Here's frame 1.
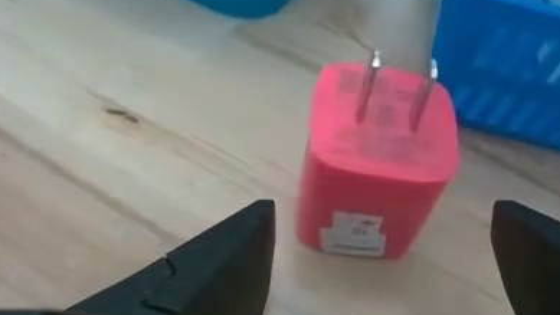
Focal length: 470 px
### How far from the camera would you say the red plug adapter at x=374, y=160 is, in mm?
Its depth is about 98 millimeters.

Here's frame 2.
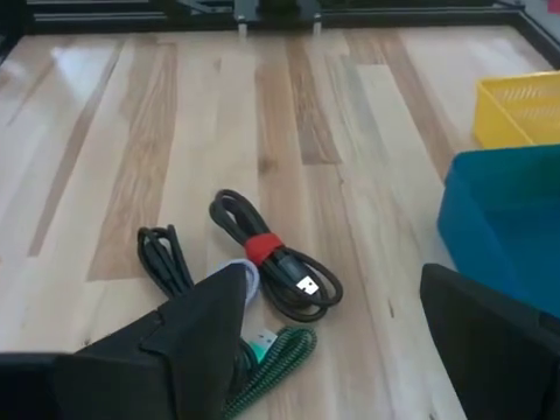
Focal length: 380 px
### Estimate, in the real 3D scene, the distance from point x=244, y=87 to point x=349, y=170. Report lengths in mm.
I get 182 millimeters.

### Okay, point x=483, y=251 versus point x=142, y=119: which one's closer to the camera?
The nearer one is point x=483, y=251.

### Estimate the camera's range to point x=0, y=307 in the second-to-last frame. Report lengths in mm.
It's 115 millimeters away.

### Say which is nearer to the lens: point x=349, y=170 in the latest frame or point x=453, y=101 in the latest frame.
The closer one is point x=349, y=170 in the latest frame.

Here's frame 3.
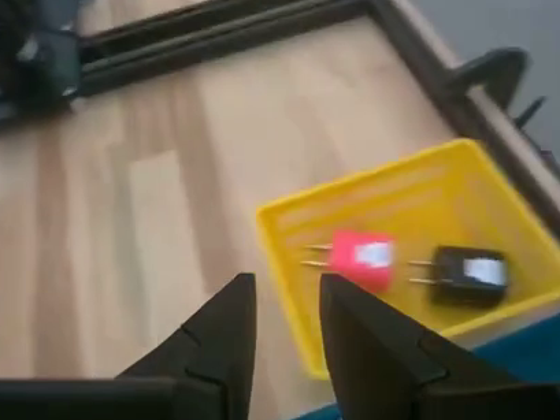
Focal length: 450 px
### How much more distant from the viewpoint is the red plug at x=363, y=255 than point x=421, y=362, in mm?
Approximately 220 millimeters.

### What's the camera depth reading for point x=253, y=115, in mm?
Around 408 millimeters.

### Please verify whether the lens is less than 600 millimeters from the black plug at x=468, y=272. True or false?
True

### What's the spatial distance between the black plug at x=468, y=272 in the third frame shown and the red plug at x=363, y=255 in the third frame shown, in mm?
Estimated: 62 millimeters.

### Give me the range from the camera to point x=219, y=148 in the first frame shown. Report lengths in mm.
Around 146 millimeters.

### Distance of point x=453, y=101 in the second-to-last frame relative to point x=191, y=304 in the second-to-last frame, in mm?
Roughly 454 millimeters.

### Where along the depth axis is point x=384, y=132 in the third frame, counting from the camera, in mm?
It's 382 millimeters away.

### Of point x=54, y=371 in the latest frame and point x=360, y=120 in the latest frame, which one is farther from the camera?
Looks like point x=360, y=120 in the latest frame.

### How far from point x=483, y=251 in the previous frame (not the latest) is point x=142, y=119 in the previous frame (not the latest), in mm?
The distance is about 358 millimeters.

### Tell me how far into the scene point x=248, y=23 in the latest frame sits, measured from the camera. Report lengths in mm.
Point x=248, y=23 in the latest frame sits about 459 millimeters away.

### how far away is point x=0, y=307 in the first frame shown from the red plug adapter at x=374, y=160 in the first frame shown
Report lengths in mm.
Around 90 millimeters.

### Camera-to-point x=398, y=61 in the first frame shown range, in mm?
Estimated at 178 millimeters.

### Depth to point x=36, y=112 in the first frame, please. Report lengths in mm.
151 millimeters or so.

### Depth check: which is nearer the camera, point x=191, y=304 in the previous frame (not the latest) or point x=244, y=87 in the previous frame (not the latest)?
Point x=191, y=304 in the previous frame (not the latest) is closer to the camera.

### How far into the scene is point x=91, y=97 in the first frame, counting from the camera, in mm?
About 156 millimeters from the camera.

